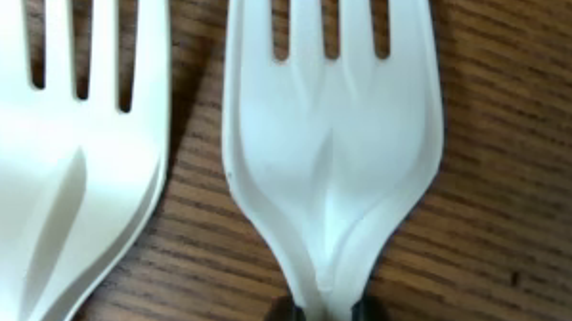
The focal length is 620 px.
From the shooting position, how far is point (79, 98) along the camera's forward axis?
0.093 m

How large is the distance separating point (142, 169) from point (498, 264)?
57 millimetres

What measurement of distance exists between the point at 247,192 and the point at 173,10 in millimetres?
29

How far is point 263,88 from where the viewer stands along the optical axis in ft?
0.292

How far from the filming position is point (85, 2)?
0.091 meters

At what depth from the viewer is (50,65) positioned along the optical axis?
91mm

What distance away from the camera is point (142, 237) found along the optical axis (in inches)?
3.94

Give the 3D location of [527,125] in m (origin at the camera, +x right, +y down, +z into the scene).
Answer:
(0.036, -0.005, 0.091)

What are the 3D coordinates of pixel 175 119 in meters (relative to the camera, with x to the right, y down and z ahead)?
(-0.016, -0.006, 0.095)

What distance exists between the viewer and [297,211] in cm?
9.3

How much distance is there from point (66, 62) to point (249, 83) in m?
0.027

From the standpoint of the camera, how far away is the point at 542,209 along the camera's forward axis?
9.4 centimetres

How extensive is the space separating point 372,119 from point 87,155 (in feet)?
0.139

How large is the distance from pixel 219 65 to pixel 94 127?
0.066ft

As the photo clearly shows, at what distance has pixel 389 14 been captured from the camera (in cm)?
8.6

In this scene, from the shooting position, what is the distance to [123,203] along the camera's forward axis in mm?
96

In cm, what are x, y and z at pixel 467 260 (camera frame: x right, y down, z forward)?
(2.9, 1.6, 9.7)
